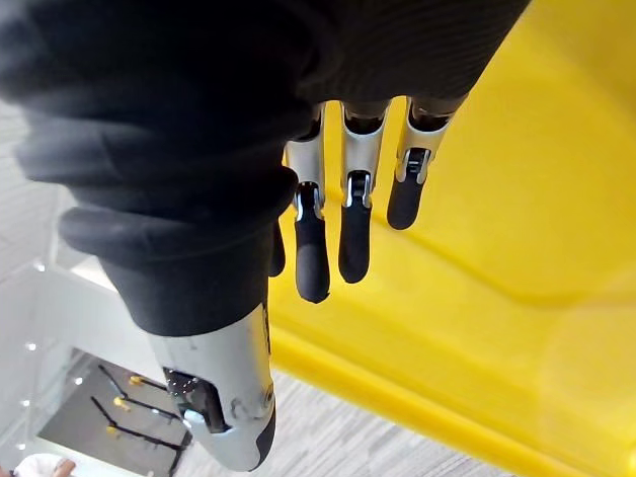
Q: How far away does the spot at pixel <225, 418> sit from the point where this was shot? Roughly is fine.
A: It's about 8 centimetres away.
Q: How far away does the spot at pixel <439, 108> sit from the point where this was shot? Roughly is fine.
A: It's about 10 centimetres away.
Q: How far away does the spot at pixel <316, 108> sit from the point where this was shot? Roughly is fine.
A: It's about 9 centimetres away.
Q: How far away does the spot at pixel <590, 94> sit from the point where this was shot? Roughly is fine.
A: It's about 17 centimetres away.
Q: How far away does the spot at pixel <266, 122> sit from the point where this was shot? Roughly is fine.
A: It's about 5 centimetres away.
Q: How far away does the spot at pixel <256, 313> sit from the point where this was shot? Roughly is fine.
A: It's about 7 centimetres away.
